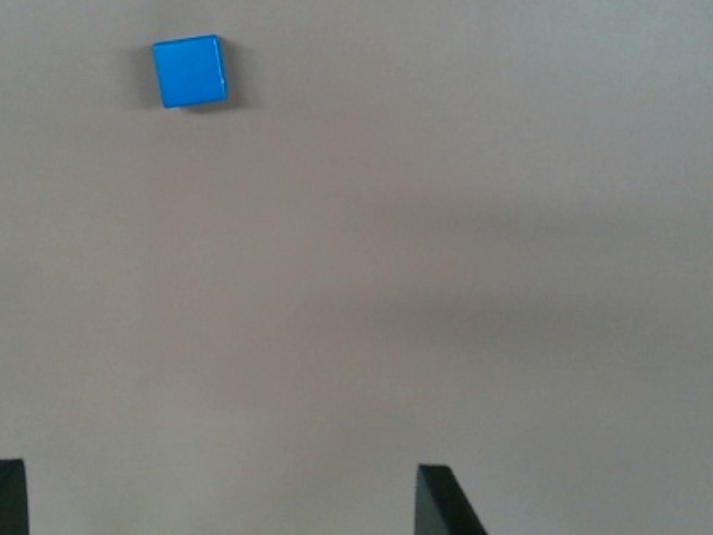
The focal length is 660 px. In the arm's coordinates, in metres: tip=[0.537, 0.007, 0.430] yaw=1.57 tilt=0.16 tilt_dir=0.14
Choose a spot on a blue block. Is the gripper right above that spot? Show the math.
Blue block: at (190, 69)
Where the gripper would land: (243, 175)
Gap right in the image ≈ -0.039 m
Gap up in the image ≈ 0.091 m
Image right, in the arm's axes = (cos(yaw), sin(yaw)) = (cos(1.57), sin(1.57)) = (0.001, 1.000)
Image up, in the arm's axes = (-sin(yaw), cos(yaw)) = (-1.000, 0.001)
Move = gap right * image right + gap up * image up = -0.039 * (0.001, 1.000) + 0.091 * (-1.000, 0.001) = (-0.091, -0.039) m
Target = tip + move = (0.537, 0.007) + (-0.091, -0.039) = (0.446, -0.032) m
Length of the move = sqrt((-0.091)^2 + (-0.039)^2) = 0.099 m
Lined up (within 0.02 m)? 0.099 >= 0.02, so no
